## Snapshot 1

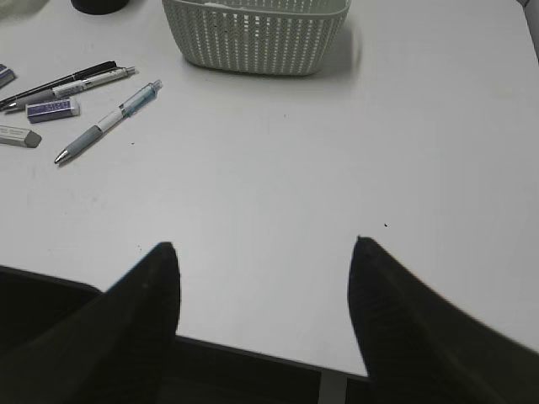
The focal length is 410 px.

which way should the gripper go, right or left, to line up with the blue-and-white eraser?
Left
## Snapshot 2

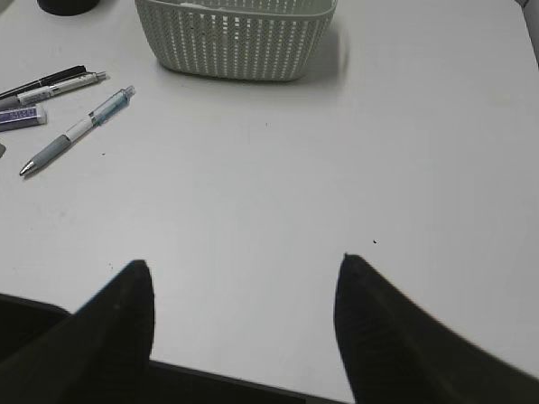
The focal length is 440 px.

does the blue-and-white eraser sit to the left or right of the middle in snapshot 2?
Left
